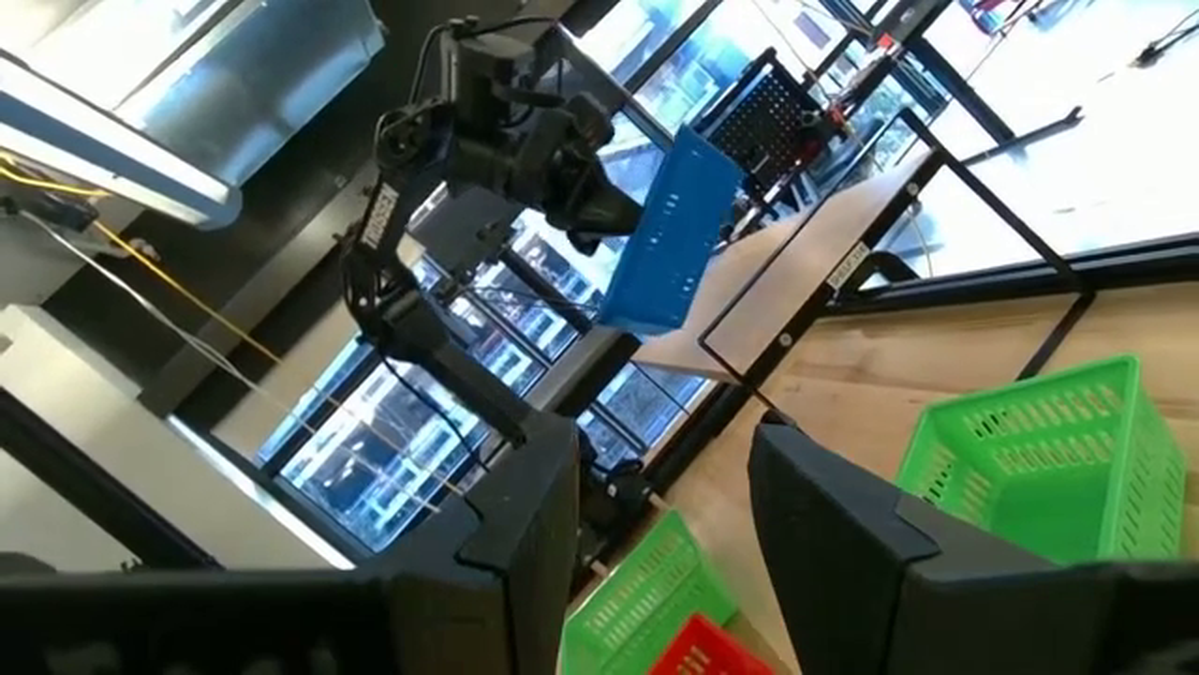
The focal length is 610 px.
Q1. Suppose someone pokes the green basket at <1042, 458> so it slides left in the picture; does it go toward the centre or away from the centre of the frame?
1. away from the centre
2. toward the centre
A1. 2.

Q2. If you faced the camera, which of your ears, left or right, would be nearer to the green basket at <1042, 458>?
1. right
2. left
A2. 2.

